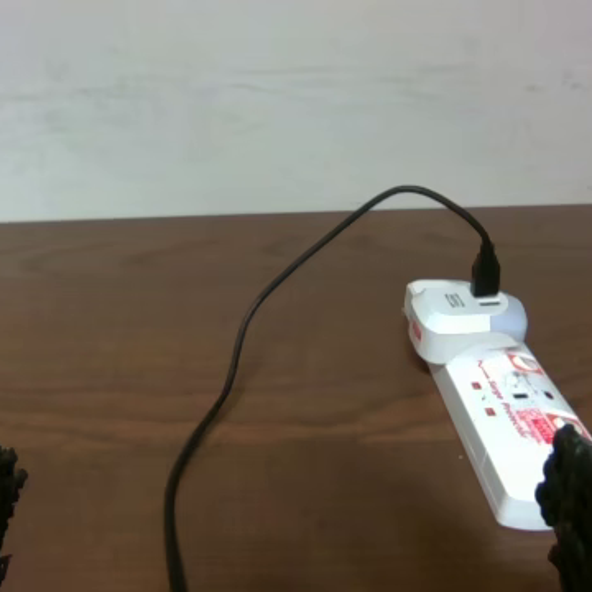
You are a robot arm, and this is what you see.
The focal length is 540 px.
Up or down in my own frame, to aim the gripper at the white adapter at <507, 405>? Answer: down
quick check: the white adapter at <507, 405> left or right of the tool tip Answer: right
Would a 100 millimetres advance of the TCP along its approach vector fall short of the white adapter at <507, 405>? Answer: yes
